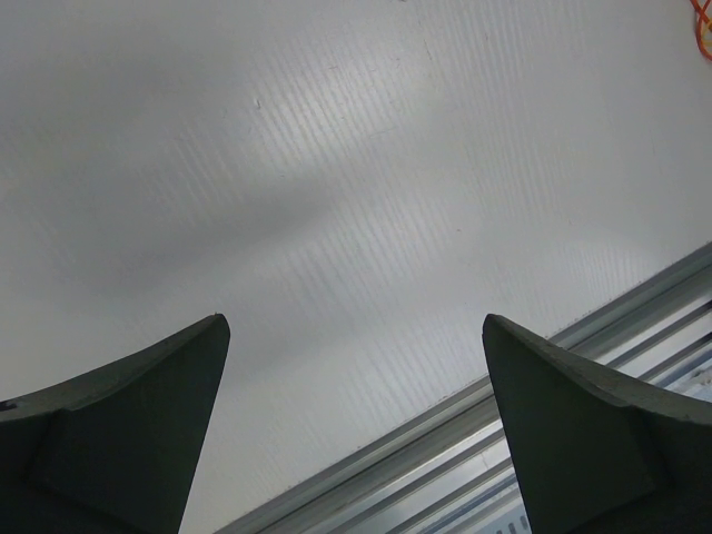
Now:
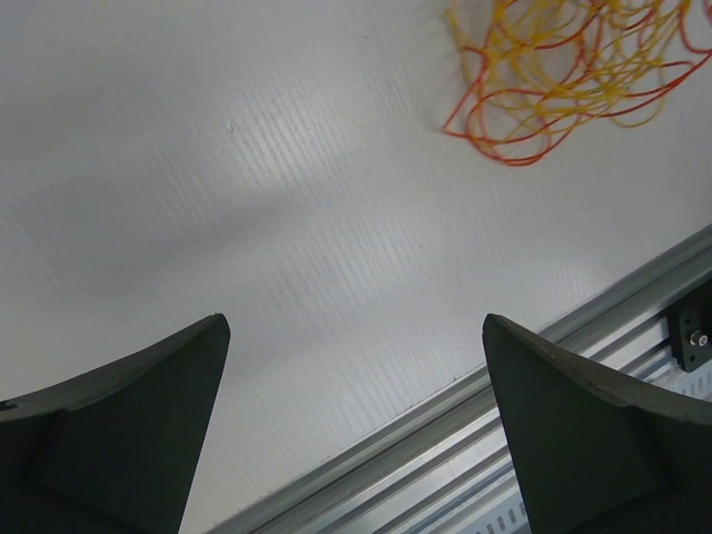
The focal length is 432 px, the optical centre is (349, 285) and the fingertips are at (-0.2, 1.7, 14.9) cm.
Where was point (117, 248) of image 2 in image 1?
[141, 236]
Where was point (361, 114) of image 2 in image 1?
[397, 86]
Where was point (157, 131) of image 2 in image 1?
[181, 111]
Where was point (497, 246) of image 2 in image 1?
[541, 228]
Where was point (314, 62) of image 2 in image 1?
[347, 30]
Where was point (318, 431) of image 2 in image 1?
[349, 420]
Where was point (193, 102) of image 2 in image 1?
[217, 77]
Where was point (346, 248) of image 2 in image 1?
[379, 233]
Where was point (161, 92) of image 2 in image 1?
[184, 67]
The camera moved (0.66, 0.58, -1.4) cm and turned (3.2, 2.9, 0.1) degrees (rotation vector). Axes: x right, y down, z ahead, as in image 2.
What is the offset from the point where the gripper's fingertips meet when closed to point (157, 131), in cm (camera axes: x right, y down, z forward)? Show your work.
Match in image 1: (181, 111)
Lens distortion: small
Corrected for the turn = (181, 111) rotated by (-3.2, -2.9, -0.1) degrees = (159, 135)
Shift in y = 135 - 131 = 4 px, too small to triangulate
Depth by eye ≈ 20.6 cm
Right of the camera ≈ -9.3 cm
Down from the camera ≈ -7.5 cm
Offset = (right, down, depth) - fingertips = (-9.3, -7.5, 20.6) - (-0.2, 1.7, 14.9) = (-9.1, -9.2, 5.7) cm
Between the fingers? no
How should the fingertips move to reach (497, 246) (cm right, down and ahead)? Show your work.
Match in image 1: (541, 228)
Lens distortion: small, but the parallax is too slight for a reliable depth
Depth by eye ≈ 28.0 cm
Right of the camera ≈ 9.8 cm
Down from the camera ≈ -2.6 cm
Offset = (right, down, depth) - fingertips = (9.8, -2.6, 28.0) - (-0.2, 1.7, 14.9) = (10.0, -4.3, 13.1) cm
Between the fingers? no
